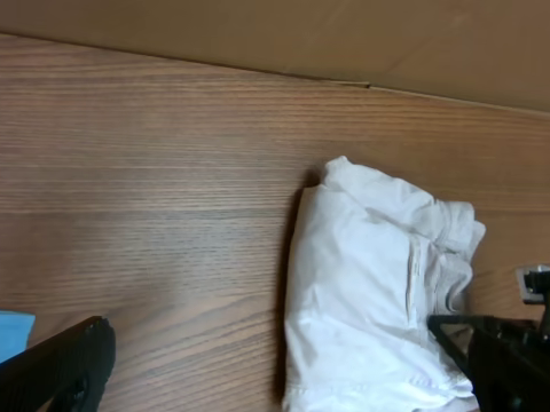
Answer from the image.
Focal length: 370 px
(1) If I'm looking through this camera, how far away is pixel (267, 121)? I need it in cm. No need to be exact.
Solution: 44 cm
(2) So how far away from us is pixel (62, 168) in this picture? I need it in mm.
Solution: 352 mm
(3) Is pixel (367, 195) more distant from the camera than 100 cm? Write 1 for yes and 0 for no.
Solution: 0
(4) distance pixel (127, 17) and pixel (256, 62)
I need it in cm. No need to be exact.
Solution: 14 cm
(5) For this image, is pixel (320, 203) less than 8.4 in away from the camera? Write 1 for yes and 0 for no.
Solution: 0
